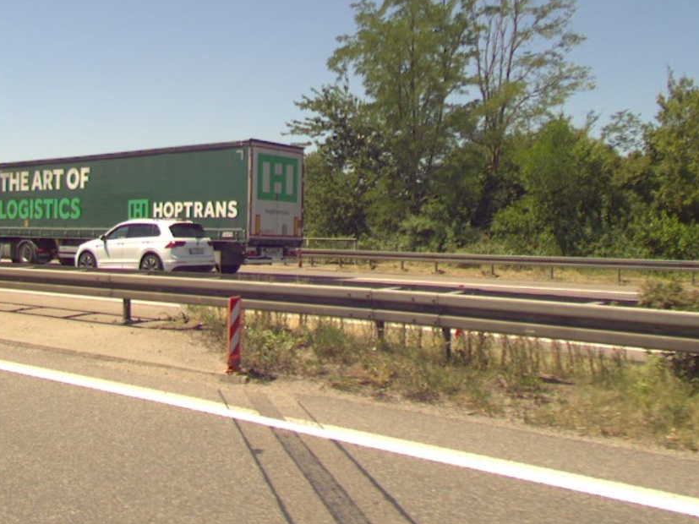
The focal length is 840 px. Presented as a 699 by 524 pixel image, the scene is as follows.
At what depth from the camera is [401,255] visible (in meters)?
29.6

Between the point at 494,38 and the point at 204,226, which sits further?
the point at 494,38

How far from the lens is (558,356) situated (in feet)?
28.5

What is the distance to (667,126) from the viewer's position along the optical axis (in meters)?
30.8

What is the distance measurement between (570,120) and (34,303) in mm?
25308

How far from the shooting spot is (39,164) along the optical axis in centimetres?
3009

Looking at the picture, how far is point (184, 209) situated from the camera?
25802 mm

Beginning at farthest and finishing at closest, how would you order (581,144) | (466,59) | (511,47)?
(466,59) > (511,47) > (581,144)

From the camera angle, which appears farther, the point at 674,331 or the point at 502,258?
the point at 502,258

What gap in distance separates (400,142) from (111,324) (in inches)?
998

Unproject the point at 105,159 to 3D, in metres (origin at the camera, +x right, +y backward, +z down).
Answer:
(-8.31, -27.86, -3.38)

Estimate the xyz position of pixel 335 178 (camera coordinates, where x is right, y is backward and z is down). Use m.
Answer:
(-0.45, -24.80, -2.38)

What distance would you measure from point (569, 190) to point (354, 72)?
9.34 m

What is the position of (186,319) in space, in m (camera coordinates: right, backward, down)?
(-2.14, -10.89, 0.73)

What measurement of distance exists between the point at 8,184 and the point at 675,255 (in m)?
23.8

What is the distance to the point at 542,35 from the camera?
122 ft

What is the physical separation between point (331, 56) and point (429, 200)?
699 cm

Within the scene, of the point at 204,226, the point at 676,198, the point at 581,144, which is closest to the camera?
the point at 204,226

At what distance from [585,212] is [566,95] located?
185 inches

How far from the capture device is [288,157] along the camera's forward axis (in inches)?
919

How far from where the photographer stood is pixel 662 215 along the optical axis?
29121 millimetres

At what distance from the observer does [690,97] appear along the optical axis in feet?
96.5

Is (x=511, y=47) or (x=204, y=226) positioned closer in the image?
(x=204, y=226)
